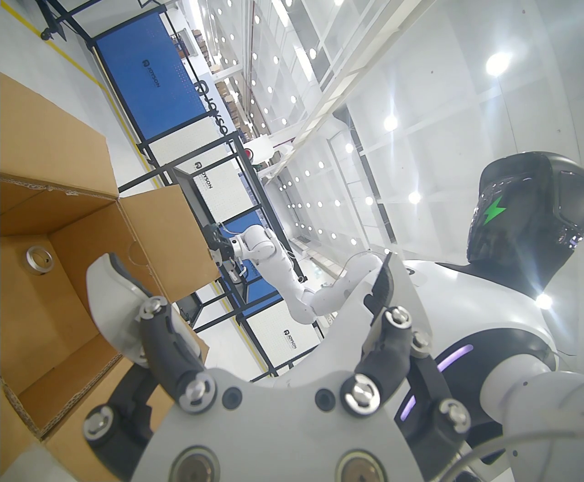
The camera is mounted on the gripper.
Prompt: Which is more close to camera, the spot at (59,37) or the spot at (103,52)? Tell me briefly.
Response: Looks like the spot at (59,37).

Prompt: The spot at (499,50) further away than the spot at (66,311)? Return a boolean.
Response: True

Prompt: Let me know the depth of the spot at (67,102). (in metres) Tell me briefly.
Response: 1.63 m or so.

Prompt: Range to the spot at (320,57)? (in metres) Tell me briefly.
Response: Approximately 4.36 m.

